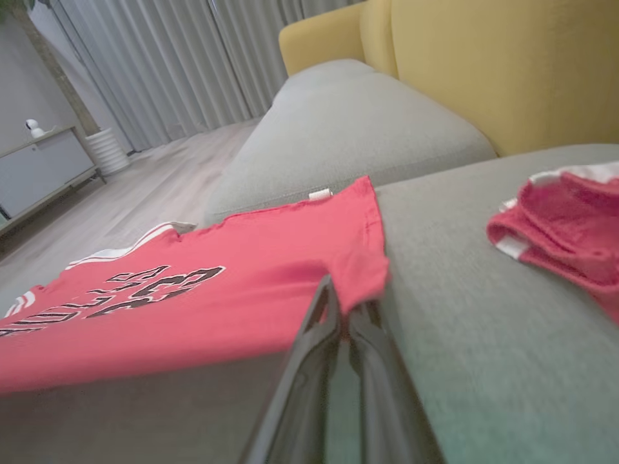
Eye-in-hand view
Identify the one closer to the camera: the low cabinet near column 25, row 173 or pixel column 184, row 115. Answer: The low cabinet near column 25, row 173.
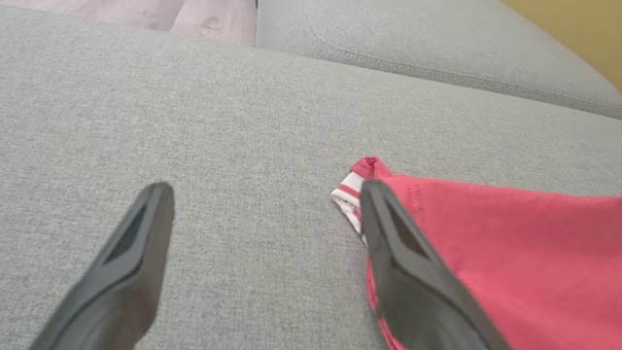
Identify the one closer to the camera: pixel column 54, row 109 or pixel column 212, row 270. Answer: Pixel column 212, row 270.
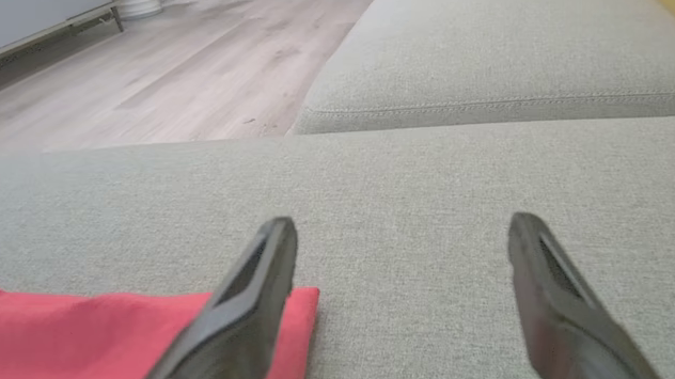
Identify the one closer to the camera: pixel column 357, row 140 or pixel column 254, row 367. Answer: Pixel column 254, row 367.
